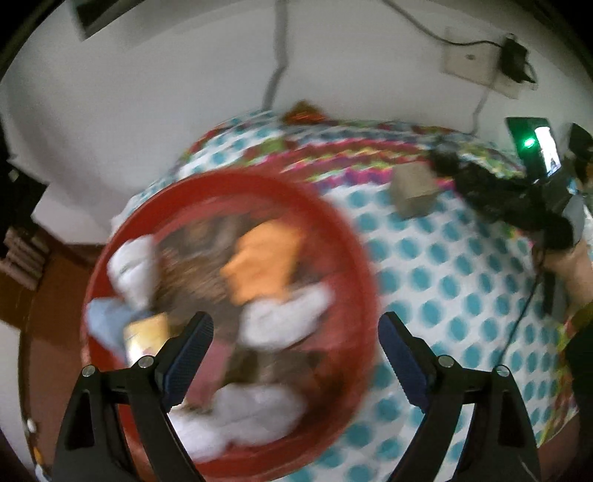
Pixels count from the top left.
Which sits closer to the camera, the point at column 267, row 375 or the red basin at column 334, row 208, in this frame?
point at column 267, row 375
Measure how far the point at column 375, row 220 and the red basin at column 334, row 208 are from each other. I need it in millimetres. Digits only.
62
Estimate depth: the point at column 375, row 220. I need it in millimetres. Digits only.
236
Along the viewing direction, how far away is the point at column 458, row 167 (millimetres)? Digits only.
218
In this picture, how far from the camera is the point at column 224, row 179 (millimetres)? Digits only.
259
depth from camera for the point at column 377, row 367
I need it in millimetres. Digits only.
167
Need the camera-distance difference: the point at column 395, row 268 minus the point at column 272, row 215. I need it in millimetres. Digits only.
-47
